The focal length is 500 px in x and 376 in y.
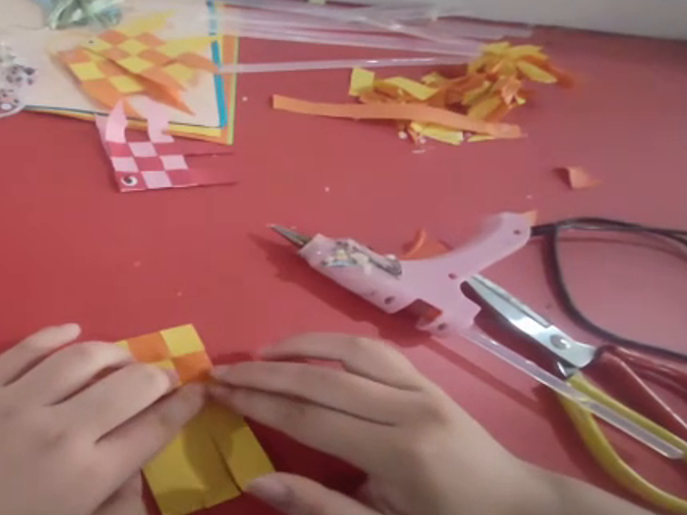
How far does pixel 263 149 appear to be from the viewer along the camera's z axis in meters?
0.358

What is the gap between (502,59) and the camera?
489 mm

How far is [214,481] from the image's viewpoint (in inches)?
8.40

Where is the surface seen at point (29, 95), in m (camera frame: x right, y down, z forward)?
(-0.192, -0.142, 0.283)

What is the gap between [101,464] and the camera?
6.33 inches

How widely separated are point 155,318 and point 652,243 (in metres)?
0.374

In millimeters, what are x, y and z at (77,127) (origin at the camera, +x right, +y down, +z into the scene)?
(-163, -115, 294)

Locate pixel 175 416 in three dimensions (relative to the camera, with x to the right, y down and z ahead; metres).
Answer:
(-0.068, 0.091, 0.204)

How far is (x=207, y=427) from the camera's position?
0.227 metres

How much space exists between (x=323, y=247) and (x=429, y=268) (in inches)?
2.33

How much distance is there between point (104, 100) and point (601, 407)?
37.3 centimetres

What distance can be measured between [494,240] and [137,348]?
219 millimetres

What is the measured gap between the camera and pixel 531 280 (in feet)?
1.323

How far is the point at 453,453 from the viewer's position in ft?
0.715

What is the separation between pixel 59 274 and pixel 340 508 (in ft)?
0.609

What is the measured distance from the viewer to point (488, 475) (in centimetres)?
23.0

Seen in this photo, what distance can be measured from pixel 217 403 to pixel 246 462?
0.118 feet

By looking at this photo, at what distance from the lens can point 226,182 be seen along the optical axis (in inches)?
12.81
